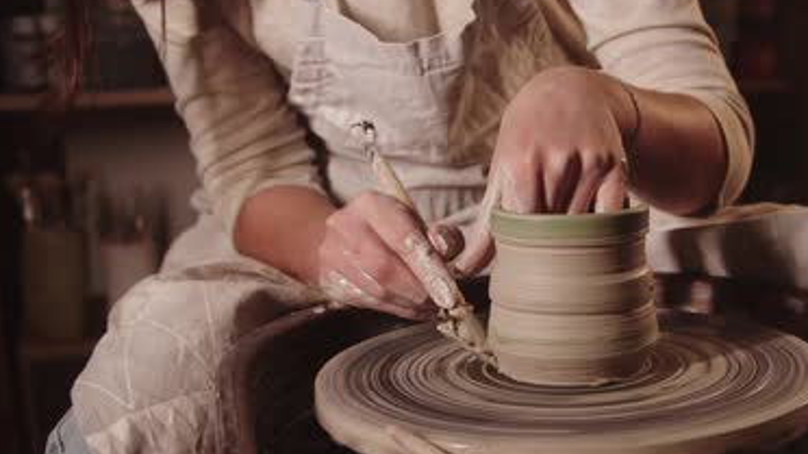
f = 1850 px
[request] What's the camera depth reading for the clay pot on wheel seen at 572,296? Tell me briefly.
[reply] Roughly 1.158 m.
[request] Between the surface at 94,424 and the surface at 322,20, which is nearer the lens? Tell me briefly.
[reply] Closer: the surface at 94,424
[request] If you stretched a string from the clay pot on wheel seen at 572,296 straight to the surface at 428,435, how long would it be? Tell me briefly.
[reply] I'd say 0.135 m.
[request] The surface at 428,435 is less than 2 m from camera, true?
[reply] Yes.
